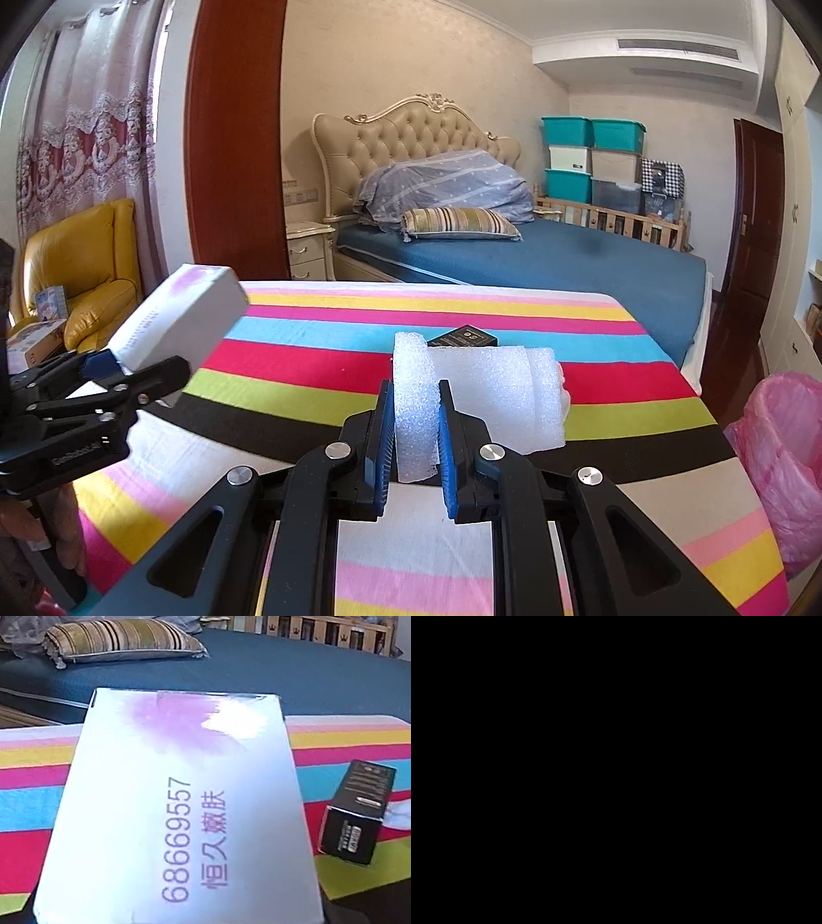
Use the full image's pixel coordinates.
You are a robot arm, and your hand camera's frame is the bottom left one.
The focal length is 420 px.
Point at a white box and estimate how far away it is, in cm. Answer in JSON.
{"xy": [180, 827], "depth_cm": 10.1}
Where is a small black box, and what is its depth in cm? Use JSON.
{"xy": [356, 821], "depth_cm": 25.3}
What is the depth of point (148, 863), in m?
0.09
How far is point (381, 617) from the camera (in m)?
2.91
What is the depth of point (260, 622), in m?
3.40
